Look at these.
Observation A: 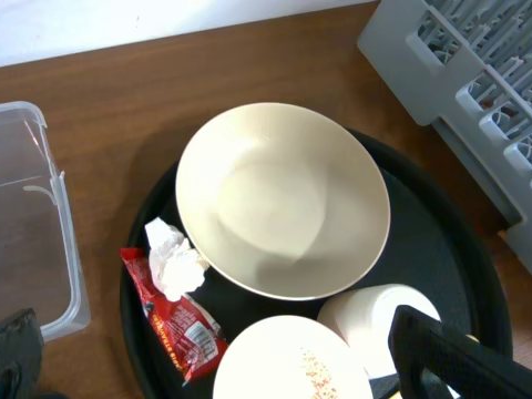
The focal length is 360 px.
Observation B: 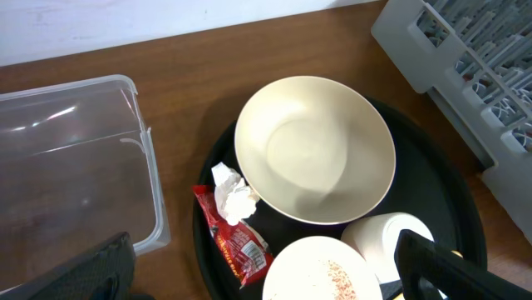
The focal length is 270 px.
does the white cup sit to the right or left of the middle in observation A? Right.
